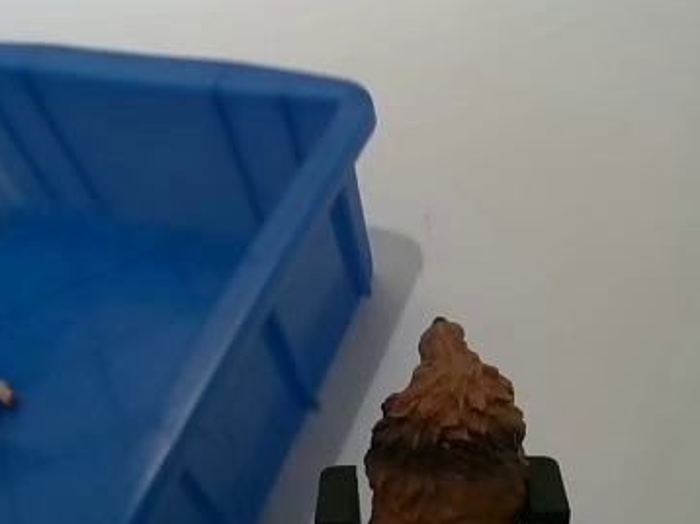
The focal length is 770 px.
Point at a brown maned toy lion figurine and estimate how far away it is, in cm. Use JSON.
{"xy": [444, 460], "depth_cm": 15.7}
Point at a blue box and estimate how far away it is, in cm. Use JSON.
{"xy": [128, 235], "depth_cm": 29.3}
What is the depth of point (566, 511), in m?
0.156
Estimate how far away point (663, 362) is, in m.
0.240
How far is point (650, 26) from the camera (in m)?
0.349
